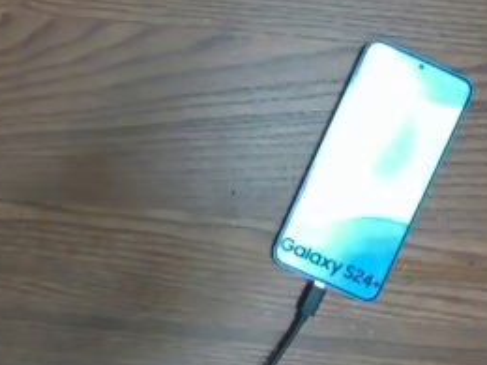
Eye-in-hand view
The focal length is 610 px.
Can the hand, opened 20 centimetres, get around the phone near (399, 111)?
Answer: yes
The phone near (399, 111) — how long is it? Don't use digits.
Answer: sixteen centimetres
